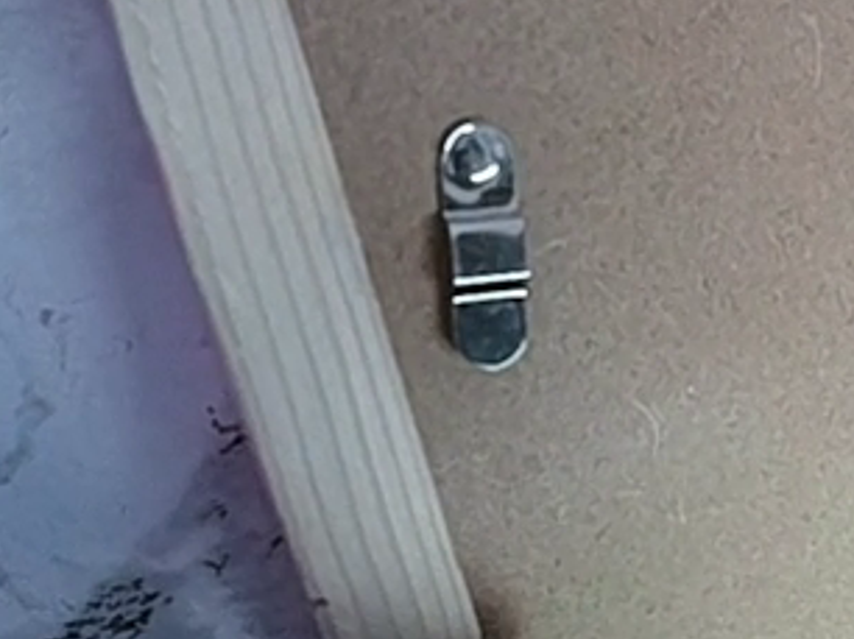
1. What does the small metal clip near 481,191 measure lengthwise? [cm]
2.5cm
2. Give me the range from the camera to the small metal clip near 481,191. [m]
0.090m
